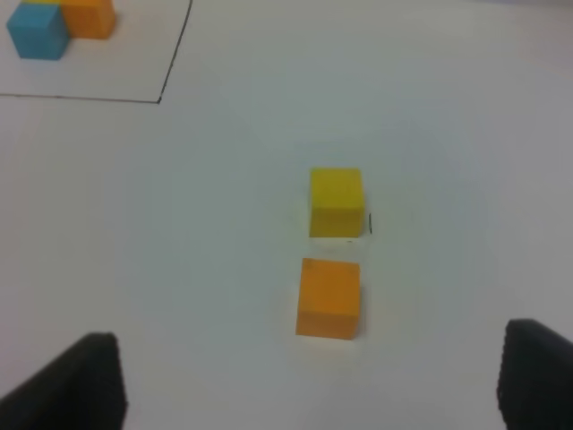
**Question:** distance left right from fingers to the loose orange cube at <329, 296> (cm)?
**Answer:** 2.5 to the right

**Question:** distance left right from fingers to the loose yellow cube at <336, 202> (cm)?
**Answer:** 3.5 to the right

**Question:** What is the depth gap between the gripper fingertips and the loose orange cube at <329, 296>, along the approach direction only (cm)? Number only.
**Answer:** 21.0

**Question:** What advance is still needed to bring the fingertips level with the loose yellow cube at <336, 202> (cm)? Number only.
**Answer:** 27.8

